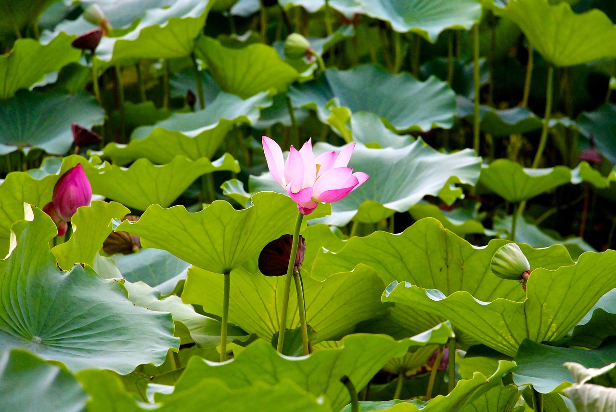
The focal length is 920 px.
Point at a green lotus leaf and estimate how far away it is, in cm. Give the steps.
Pixel: (434, 266)
Endpoints: (316, 259), (571, 262)
Size in pixels = √((571 - 316)² + (262 - 259)²) = 255 px
True size ≈ 51.4 cm
Depth = focal length × true size / size in pixels = 920 × 51.4 / 255 = 185.4 cm
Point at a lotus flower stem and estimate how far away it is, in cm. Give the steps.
Pixel: (288, 281)
Endpoints: (278, 350), (299, 212)
Size in pixels = √((299 - 278)² + (350 - 212)²) = 140 px
True size ≈ 24.6 cm
Depth = focal length × true size / size in pixels = 920 × 24.6 / 140 = 161.7 cm
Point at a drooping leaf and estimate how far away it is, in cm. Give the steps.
Pixel: (268, 293)
Endpoints: (182, 297), (385, 306)
Size in pixels = √((385 - 182)² + (306 - 297)²) = 203 px
True size ≈ 39.9 cm
Depth = focal length × true size / size in pixels = 920 × 39.9 / 203 = 180.8 cm
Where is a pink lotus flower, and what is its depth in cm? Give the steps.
Pixel: (313, 174)
Endpoints: (267, 163), (358, 185)
Size in pixels = √((358 - 267)² + (185 - 163)²) = 94 px
True size ≈ 15.6 cm
Depth = focal length × true size / size in pixels = 920 × 15.6 / 94 = 152.7 cm
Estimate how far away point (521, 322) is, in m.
1.684
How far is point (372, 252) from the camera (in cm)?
186.9
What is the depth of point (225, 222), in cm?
164.2
